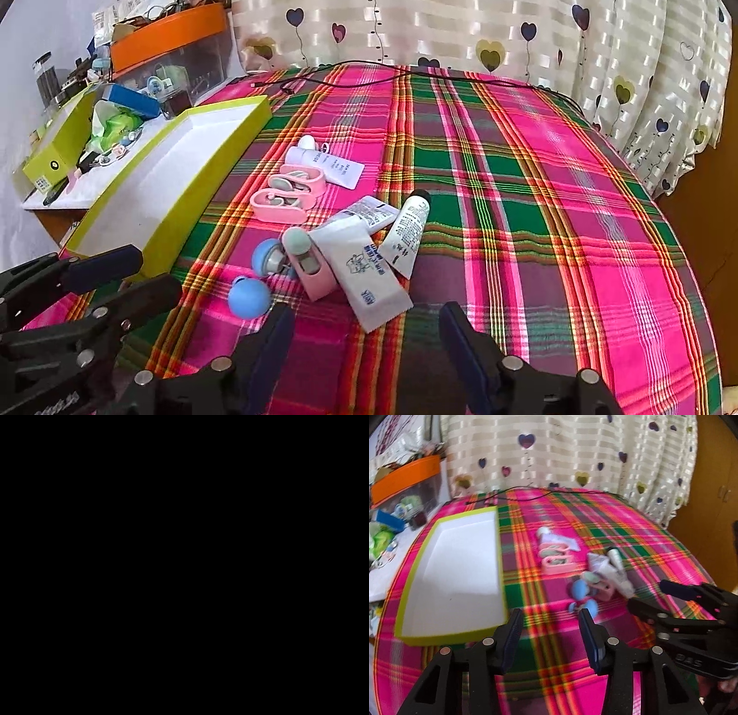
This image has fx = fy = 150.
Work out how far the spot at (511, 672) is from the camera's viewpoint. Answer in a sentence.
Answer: That's 11.8 cm.
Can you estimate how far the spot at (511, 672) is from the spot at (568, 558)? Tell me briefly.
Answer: Looks like 17.1 cm.
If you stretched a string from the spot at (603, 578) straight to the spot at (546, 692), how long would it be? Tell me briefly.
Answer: Somewhere around 15.4 cm.
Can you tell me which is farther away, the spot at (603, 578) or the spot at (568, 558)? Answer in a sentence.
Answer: The spot at (568, 558) is the more distant one.
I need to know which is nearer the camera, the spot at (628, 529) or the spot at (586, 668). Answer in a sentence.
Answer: The spot at (586, 668) is closer to the camera.
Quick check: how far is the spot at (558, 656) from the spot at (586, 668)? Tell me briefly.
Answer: 3.2 cm or so.
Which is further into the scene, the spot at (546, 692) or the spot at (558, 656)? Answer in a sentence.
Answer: The spot at (558, 656) is more distant.
